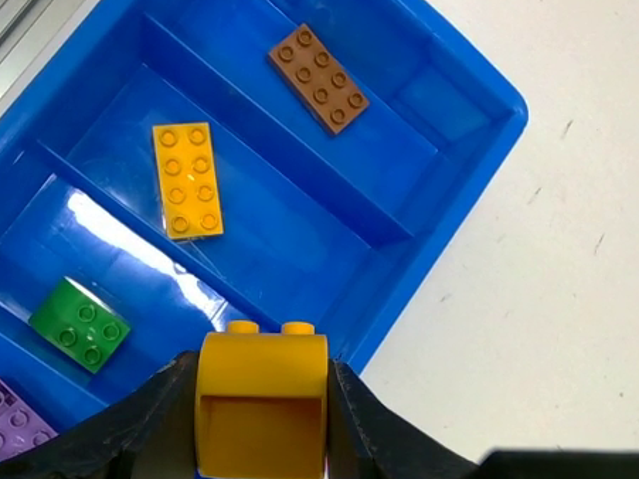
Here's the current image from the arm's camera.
Q: Tell me how wide the green brick at (x=78, y=325) is.
A: I'd say 4.6 centimetres.
Q: Would the sorted yellow brick at (x=187, y=179) go between two walls 1 centimetre apart? Reply YES or NO.
A: NO.
Q: Which is at a greater distance from the camera, the brown brick at (x=316, y=78) or the purple brick at (x=2, y=420)?
A: The brown brick is further.
Q: What's the depth to the blue tray?
A: 31.0 centimetres, roughly.
Q: What's the real length of the sorted yellow brick at (x=187, y=179), longest dimension?
A: My estimate is 6.3 centimetres.
Q: How long is the brown brick at (x=316, y=78) from one end to the other?
A: It's about 6.3 centimetres long.
